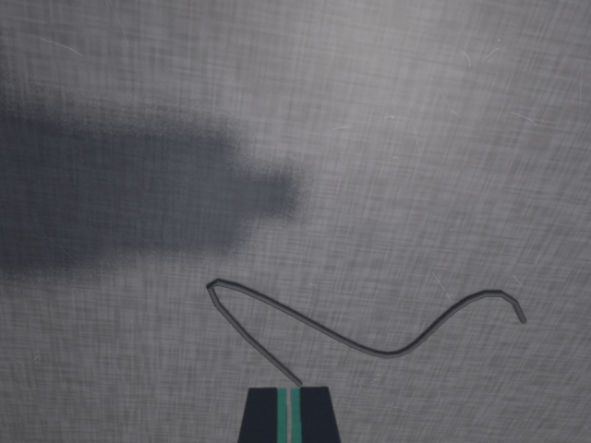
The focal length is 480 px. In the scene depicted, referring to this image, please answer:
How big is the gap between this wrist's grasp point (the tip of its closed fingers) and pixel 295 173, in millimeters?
115

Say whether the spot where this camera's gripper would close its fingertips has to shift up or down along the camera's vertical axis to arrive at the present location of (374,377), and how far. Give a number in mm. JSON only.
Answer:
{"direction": "down", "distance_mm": 43}

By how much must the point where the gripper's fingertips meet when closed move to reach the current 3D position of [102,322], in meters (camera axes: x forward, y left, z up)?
(0.125, 0.101, -0.002)

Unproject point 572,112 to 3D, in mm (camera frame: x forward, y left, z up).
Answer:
(214, -123, 49)

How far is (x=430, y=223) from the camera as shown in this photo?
23.9 cm

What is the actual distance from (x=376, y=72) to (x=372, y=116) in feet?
0.062

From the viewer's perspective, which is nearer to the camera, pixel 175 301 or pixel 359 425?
pixel 175 301

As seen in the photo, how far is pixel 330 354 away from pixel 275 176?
119mm

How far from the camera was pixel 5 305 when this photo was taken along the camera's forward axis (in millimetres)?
247

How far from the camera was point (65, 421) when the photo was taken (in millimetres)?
294

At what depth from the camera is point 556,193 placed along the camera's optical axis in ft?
0.769

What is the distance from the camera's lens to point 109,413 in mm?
293

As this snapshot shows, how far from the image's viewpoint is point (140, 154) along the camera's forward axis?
0.690 ft

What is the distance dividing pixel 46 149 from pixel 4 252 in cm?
6.1

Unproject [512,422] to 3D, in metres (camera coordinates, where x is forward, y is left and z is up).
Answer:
(0.324, -0.147, -0.136)

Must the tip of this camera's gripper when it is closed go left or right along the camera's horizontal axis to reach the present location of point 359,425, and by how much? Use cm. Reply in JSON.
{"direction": "right", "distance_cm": 4.4}

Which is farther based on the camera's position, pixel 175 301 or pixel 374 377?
pixel 374 377

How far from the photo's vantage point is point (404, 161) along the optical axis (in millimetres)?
220

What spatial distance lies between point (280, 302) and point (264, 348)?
0.114 ft

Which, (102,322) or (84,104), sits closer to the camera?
(84,104)

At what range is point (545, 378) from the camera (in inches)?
11.95

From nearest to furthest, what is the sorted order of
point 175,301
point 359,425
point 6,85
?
1. point 6,85
2. point 175,301
3. point 359,425

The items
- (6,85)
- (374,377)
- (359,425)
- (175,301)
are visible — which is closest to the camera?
(6,85)

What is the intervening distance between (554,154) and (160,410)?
26.1 cm

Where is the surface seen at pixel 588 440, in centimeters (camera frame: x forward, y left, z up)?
(34.0, -20.8, -15.6)

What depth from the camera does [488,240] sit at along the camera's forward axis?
246 mm

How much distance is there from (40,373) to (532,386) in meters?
0.299
